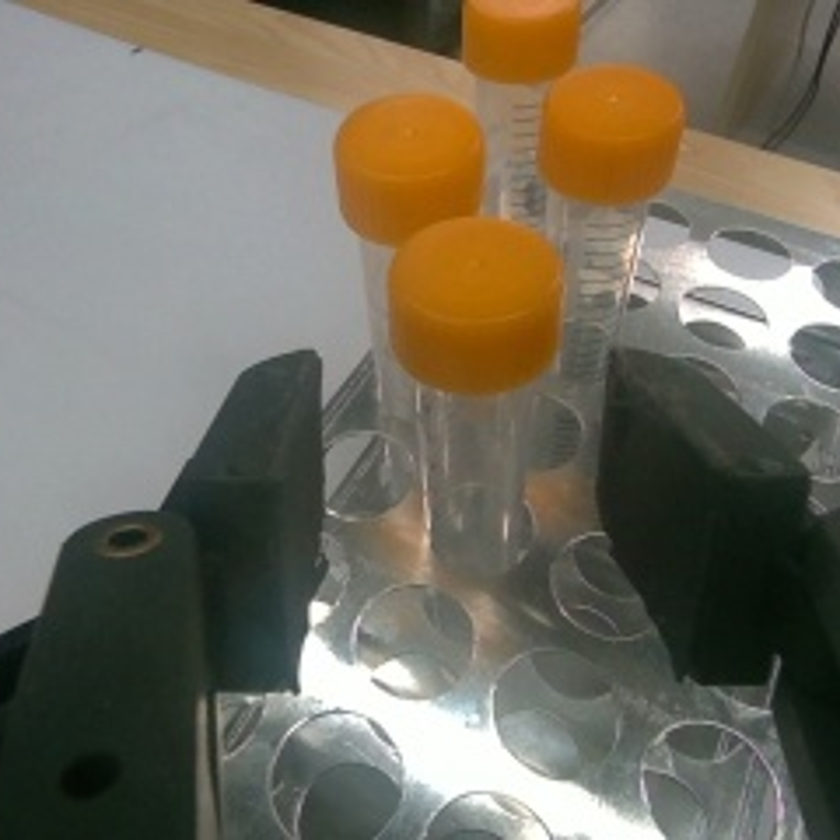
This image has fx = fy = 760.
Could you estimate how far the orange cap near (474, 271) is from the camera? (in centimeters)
8.7 centimeters
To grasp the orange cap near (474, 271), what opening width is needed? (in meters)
0.019 meters
